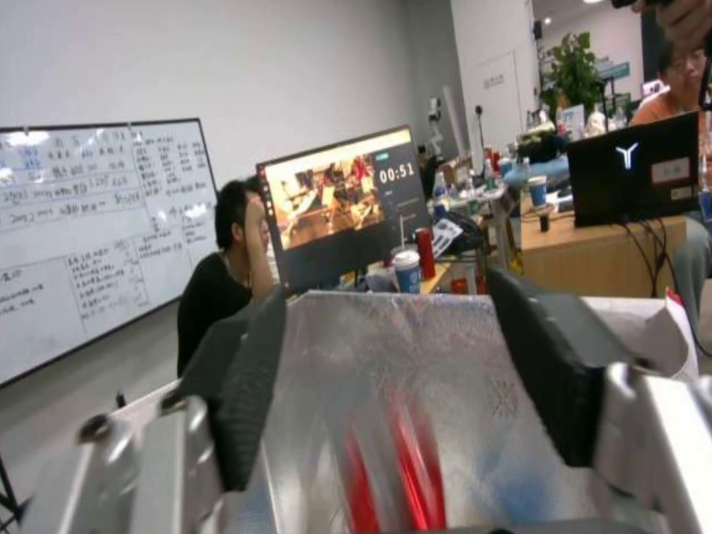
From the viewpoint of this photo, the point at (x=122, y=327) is 214.5 centimeters away.
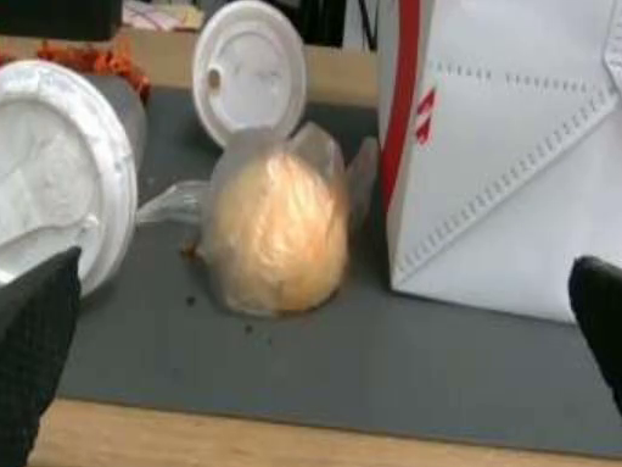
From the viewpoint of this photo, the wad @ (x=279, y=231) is 29.2 centimeters away.
